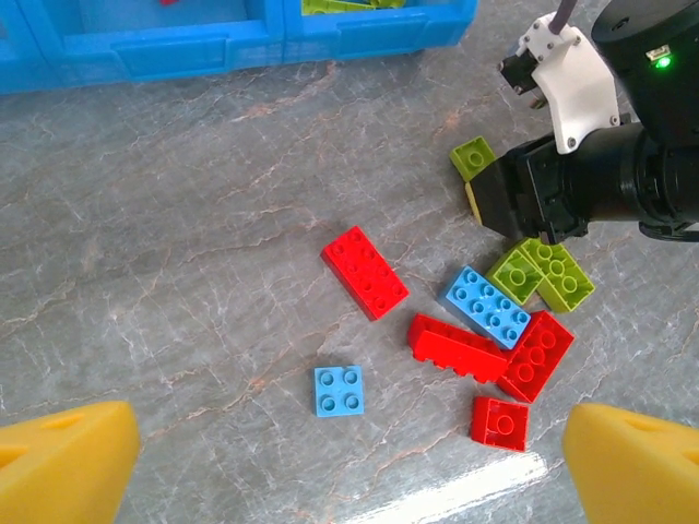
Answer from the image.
How far does the TCP still need to travel forward to reach the level of the small light blue lego located at (340, 389)?
152 mm
Lateral offset, tool tip to the small light blue lego located at (340, 389)?
6 mm left
